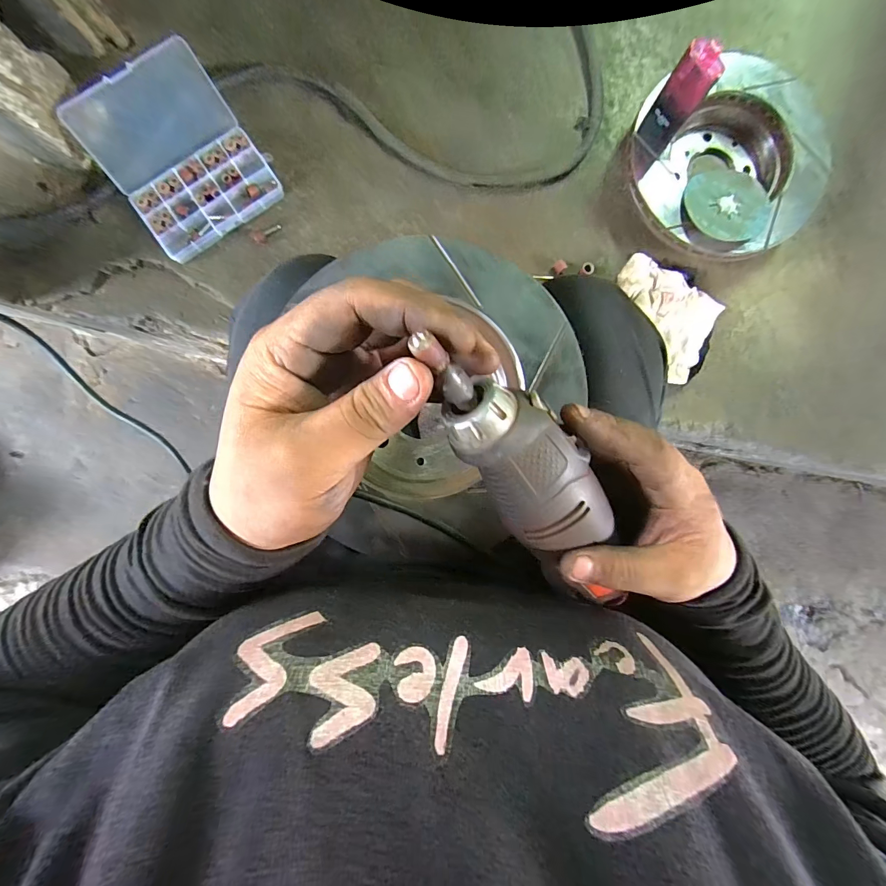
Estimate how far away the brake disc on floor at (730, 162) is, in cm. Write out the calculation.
Endpoints: (713, 39), (713, 258)
Real span ≈ 29.2 cm
Span in the image = 258 − 39 = 219 px
Focal length ≈ 400 px
Depth = focal length × real span ÷ span in the image = 400 × 29.2 ÷ 219 = 53.3 cm
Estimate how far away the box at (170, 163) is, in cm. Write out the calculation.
Endpoints: (115, 71), (228, 234)
Real span ≈ 25.1 cm
Span in the image = √((228 − 115)² + (234 − 71)²) = 198 px
Depth = focal length × real span ÷ span in the image = 400 × 25.1 ÷ 198 = 50.7 cm
